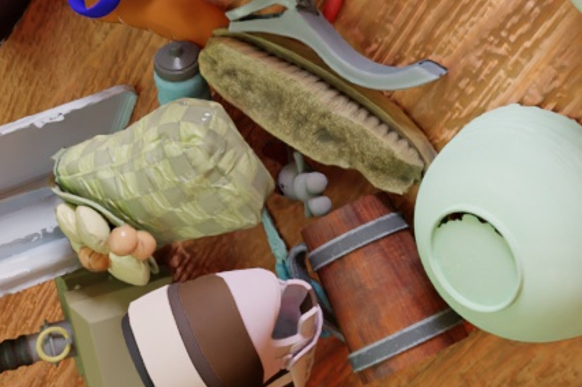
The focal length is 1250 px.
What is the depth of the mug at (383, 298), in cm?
86.8
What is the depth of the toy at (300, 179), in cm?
90.5
